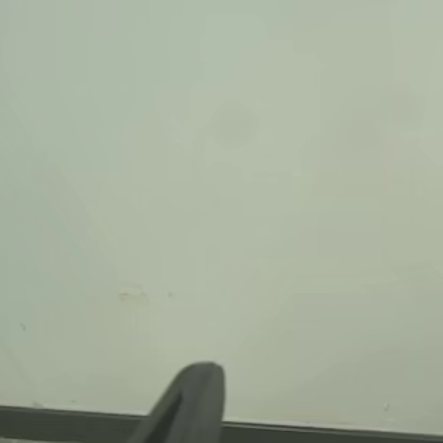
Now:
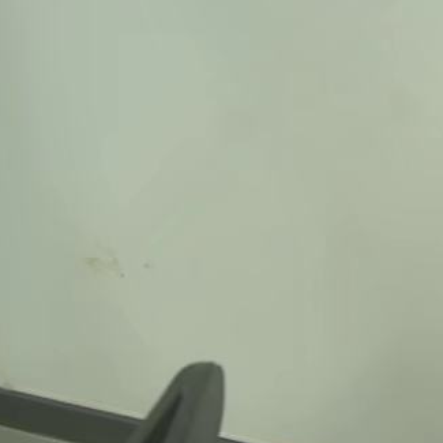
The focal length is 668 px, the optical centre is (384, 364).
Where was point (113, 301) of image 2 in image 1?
[138, 326]
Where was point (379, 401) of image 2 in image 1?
[355, 375]
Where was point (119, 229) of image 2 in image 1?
[144, 271]
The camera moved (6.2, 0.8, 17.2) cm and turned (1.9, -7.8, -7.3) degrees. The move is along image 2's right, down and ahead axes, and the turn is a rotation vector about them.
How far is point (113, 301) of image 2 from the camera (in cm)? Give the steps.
Match in image 1: (138, 326)
Lens distortion: small
With the camera's turn undone = (138, 326) rotated by (-1.9, 7.8, 7.3) degrees = (242, 325)
Disparity in x = 242 - 113 = 129 px
Pixels from centre = 242 - 384 = -142 px
Depth = (focal length * move right - pixels from centre * move ahead) / disparity = (668 * 6.2 - (-142) * 17.2) / 129 = (4141.6 - (-2442.4)) / 129 = 6584 / 129 = 51.0 cm
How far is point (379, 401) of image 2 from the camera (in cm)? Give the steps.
Match in image 1: (355, 375)
Lens distortion: small
With the camera's turn undone = (355, 375) rotated by (-1.9, 7.8, 7.3) degrees = (443, 399)
Disparity in x = 443 - 379 = 64 px
Pixels from centre = 443 - 384 = 59 px
Depth = (focal length * move right - pixels from centre * move ahead) / disparity = (668 * 6.2 - 59 * 17.2) / 64 = (4141.6 - 1014.8) / 64 = 3126.8 / 64 = 48.9 cm
